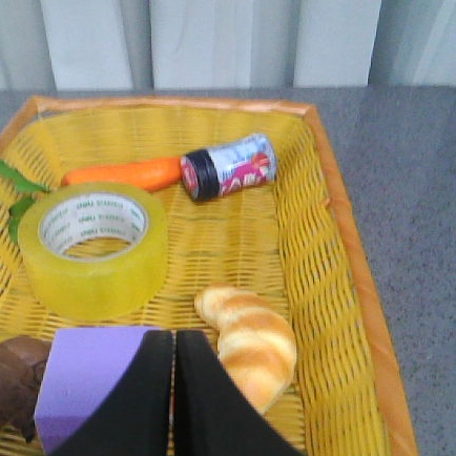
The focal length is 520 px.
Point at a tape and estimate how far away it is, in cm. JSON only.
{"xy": [89, 288], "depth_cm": 35.9}
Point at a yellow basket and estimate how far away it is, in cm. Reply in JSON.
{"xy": [281, 239], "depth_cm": 43.6}
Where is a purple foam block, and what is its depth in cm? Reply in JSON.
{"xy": [89, 357], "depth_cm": 27.9}
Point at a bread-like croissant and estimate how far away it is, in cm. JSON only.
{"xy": [257, 340], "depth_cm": 31.1}
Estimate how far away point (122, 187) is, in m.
0.424
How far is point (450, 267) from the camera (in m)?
0.423
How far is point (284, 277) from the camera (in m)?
0.405
